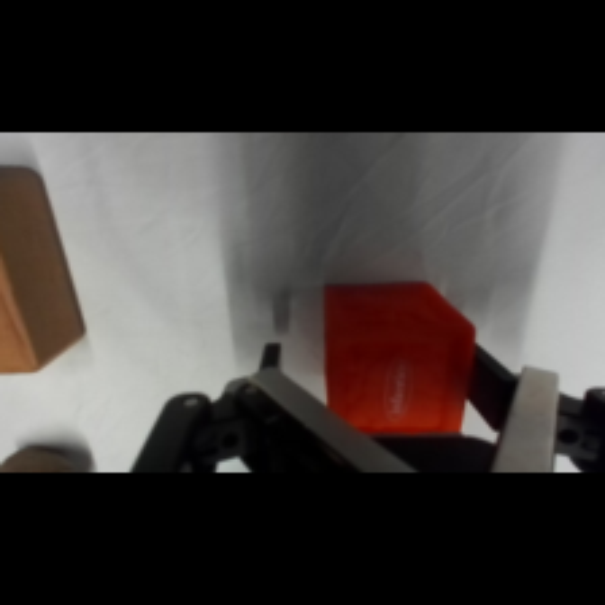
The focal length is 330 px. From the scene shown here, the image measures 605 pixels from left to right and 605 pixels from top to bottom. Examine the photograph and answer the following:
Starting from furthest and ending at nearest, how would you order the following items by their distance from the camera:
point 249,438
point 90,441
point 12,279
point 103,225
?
point 90,441 → point 103,225 → point 12,279 → point 249,438

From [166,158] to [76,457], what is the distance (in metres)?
0.19

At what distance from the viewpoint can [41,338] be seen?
14.9 centimetres

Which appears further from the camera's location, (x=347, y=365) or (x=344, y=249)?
(x=344, y=249)

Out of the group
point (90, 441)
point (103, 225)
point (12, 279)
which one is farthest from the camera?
point (90, 441)

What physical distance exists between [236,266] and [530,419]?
131 mm

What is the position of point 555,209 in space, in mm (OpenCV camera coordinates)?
(116, -45, 150)

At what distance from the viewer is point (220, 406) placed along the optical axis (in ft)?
0.35

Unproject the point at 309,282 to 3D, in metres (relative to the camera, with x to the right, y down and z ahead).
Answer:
(0.003, -0.012, 0.165)

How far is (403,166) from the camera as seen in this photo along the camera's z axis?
146 millimetres

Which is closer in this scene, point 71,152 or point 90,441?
point 71,152

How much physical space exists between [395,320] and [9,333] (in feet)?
0.53

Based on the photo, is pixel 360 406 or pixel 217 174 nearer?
pixel 360 406

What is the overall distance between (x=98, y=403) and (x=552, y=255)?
10.10 inches

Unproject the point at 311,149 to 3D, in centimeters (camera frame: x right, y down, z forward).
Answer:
(0.4, -7.0, 14.5)

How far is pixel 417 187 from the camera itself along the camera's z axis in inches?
5.86

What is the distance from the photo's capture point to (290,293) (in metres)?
0.17

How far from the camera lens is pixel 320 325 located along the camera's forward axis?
172mm

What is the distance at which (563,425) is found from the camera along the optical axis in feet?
0.33

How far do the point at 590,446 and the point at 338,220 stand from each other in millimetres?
123

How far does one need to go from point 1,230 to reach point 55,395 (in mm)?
104

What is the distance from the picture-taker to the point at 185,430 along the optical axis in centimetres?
8.9

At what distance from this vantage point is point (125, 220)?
15.7 cm
